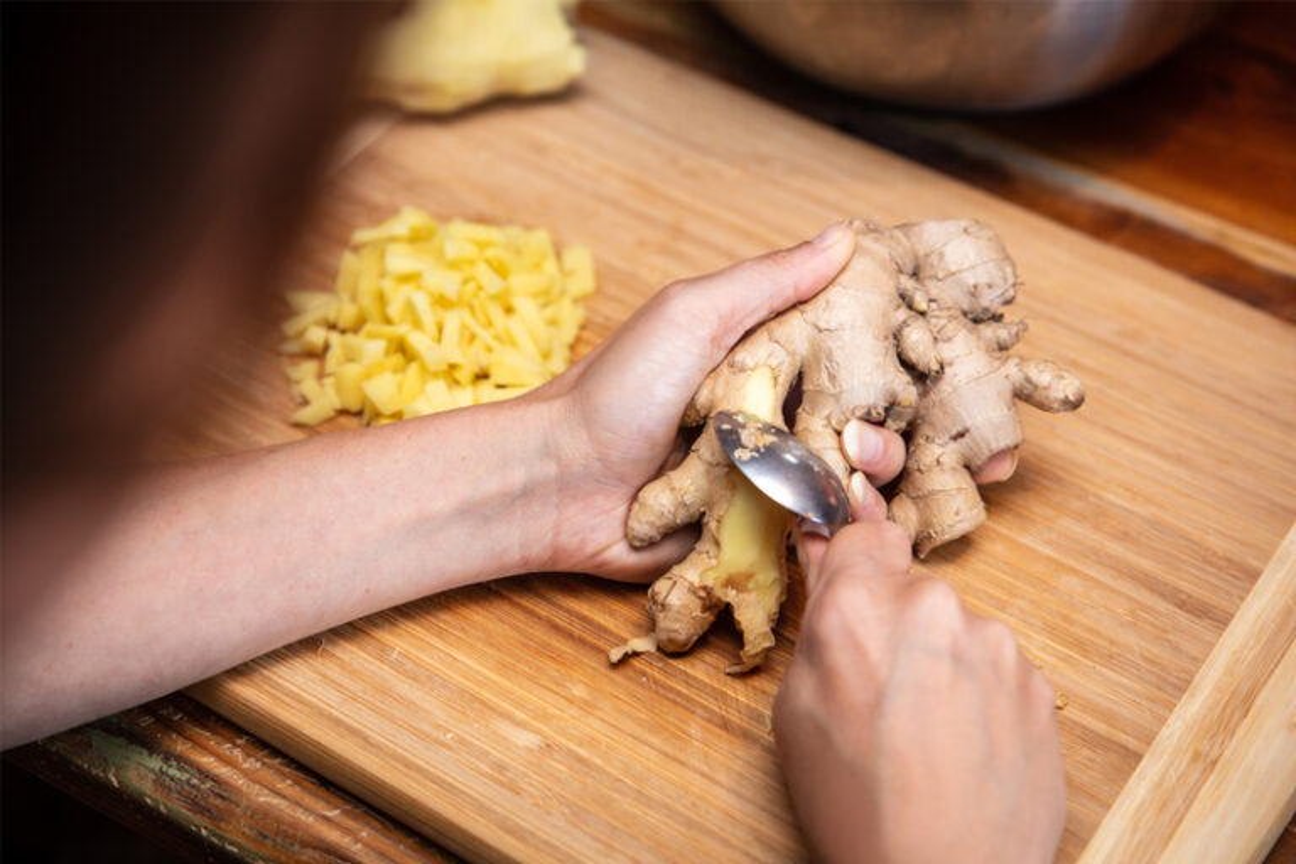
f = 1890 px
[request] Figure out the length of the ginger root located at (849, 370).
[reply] I'd put the ginger root located at (849, 370) at 19.1 centimetres.
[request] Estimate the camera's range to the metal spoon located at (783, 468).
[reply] The camera is 60.4 centimetres from the metal spoon located at (783, 468).
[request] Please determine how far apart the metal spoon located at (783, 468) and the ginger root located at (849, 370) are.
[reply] Roughly 5.4 centimetres in a straight line.
